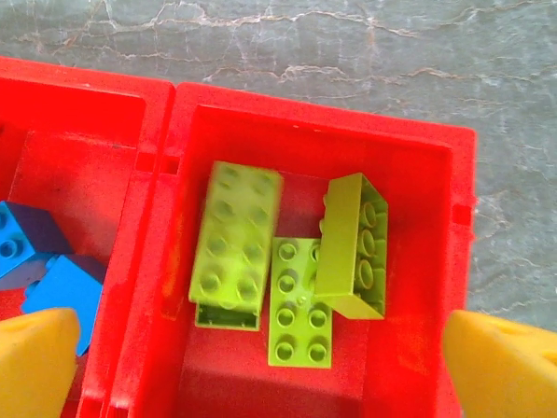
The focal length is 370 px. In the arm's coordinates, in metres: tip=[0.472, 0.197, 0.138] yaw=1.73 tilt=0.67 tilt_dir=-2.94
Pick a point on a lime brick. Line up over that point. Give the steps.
Lime brick: pixel (300, 320)
Going straight down, the gripper lands at: (269, 299)
Error right in the image: about 0.016 m
Error up in the image: about -0.010 m
Image right, in the arm's axes = (cos(yaw), sin(yaw)) = (cos(1.73), sin(1.73)) = (-0.159, 0.987)
Image up, in the arm's axes = (-sin(yaw), cos(yaw)) = (-0.987, -0.159)
Move = error right * image right + error up * image up = 0.016 * (-0.159, 0.987) + (-0.010) * (-0.987, -0.159) = (0.007, 0.017) m
Target = tip + move = (0.472, 0.197) + (0.007, 0.017) = (0.479, 0.214) m
Length of the move = sqrt(0.007^2 + 0.017^2) = 0.018 m
Lined up to begin with (within 0.02 m)? 0.018 < 0.02, so yes
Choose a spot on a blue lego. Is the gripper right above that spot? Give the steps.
Blue lego: pixel (8, 244)
Going straight down, the gripper lands at: (269, 299)
Error right in the image: about -0.122 m
Error up in the image: about 0.027 m
Image right, in the arm's axes = (cos(yaw), sin(yaw)) = (cos(1.73), sin(1.73)) = (-0.159, 0.987)
Image up, in the arm's axes = (-sin(yaw), cos(yaw)) = (-0.987, -0.159)
Move = error right * image right + error up * image up = -0.122 * (-0.159, 0.987) + 0.027 * (-0.987, -0.159) = (-0.007, -0.125) m
Target = tip + move = (0.472, 0.197) + (-0.007, -0.125) = (0.465, 0.072) m
Length of the move = sqrt((-0.007)^2 + (-0.125)^2) = 0.125 m
Lined up (within 0.02 m)? 0.125 >= 0.02, so no
